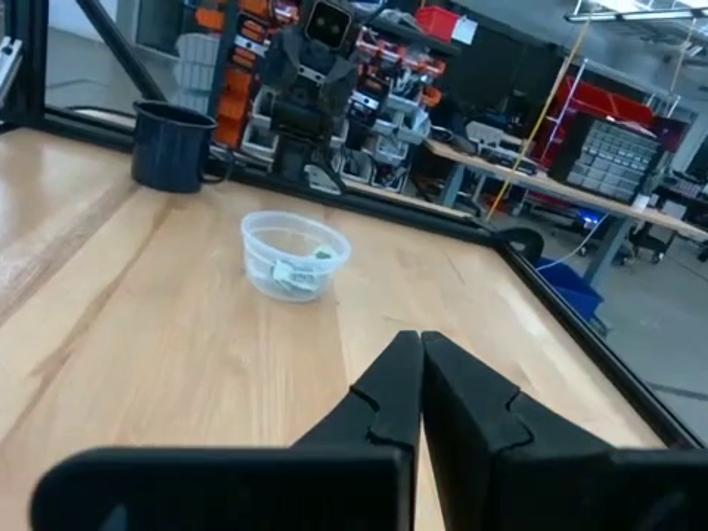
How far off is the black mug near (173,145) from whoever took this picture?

57.2 centimetres

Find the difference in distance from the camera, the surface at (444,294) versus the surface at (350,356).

17.3 centimetres

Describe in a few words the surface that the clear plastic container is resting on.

a light wooden tabletop

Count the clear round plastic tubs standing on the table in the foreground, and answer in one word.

One

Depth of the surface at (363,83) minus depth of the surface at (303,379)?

188.0 centimetres

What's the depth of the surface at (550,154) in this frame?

312.9 centimetres

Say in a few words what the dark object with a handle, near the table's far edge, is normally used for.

holding drinks

